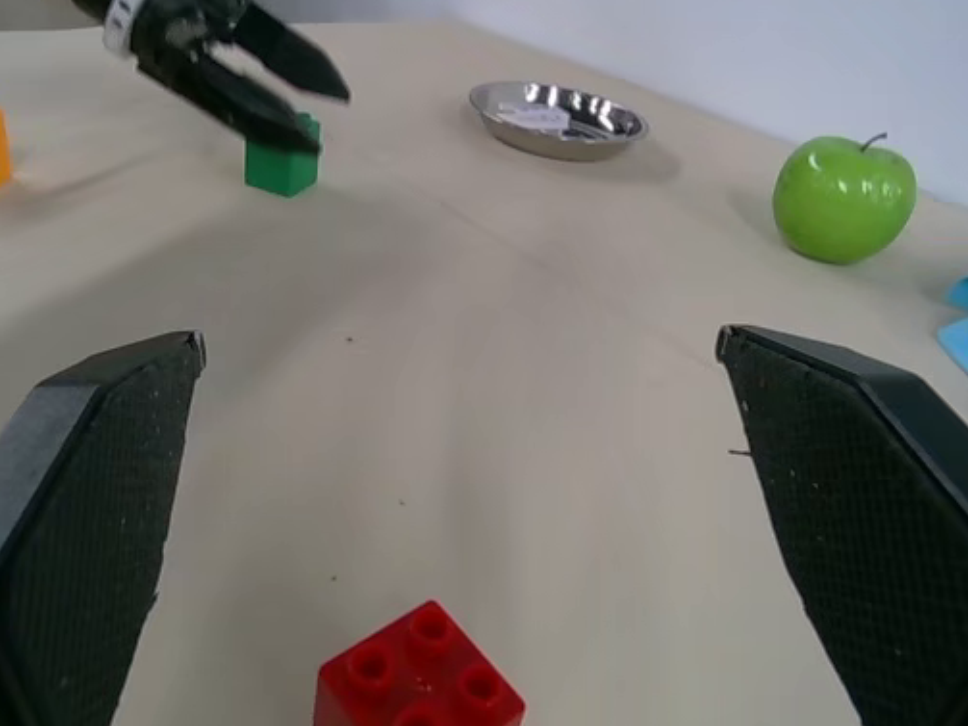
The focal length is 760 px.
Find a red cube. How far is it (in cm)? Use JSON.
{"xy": [412, 690], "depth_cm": 15.1}
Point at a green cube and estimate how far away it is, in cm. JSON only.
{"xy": [276, 170], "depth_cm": 42.0}
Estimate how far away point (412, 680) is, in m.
0.152
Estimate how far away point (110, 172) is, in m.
0.427
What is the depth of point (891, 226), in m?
0.436
